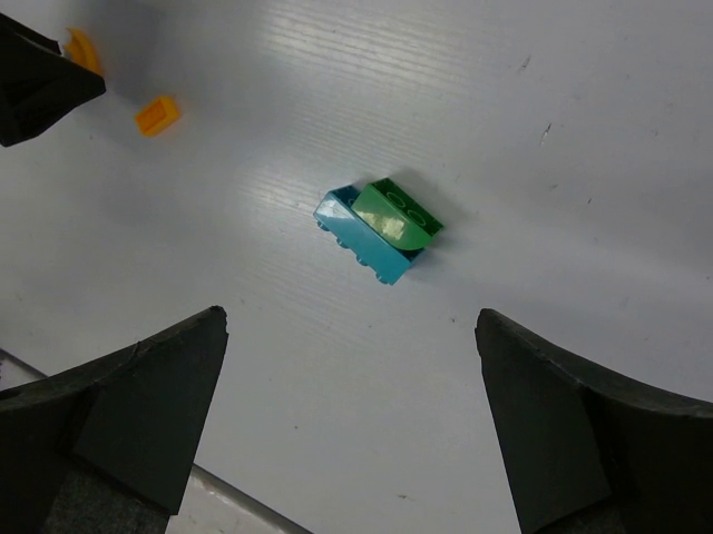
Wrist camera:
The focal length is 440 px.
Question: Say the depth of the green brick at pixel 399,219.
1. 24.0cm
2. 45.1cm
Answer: 1

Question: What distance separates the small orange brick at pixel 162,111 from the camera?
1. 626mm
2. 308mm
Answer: 2

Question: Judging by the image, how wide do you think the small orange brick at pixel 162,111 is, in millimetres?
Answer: 19mm

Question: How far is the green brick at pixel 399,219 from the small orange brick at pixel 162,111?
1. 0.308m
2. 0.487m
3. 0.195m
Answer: 3

